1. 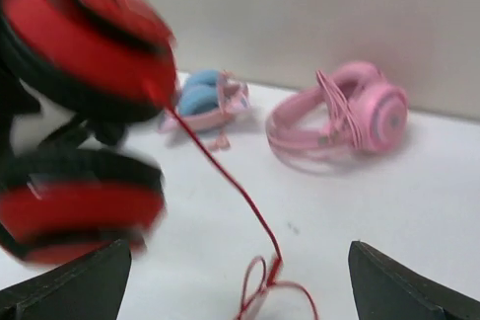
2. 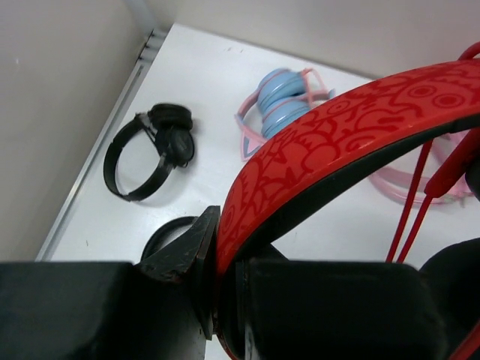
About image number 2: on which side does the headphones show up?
Left
